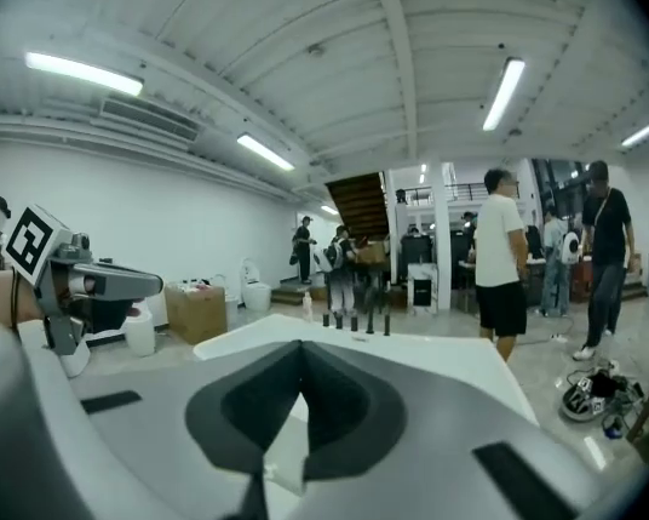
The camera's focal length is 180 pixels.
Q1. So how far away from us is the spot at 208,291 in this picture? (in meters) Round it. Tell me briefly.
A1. Close to 2.1 m.

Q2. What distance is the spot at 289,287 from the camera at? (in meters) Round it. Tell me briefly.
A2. Depth: 4.5 m.

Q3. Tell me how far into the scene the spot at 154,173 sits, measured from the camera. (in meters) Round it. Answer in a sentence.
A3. It's about 1.9 m away.

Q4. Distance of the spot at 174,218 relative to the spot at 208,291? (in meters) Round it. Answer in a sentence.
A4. The distance is about 1.4 m.

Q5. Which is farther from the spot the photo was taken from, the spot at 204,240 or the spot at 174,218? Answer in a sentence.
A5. The spot at 204,240 lies farther out.

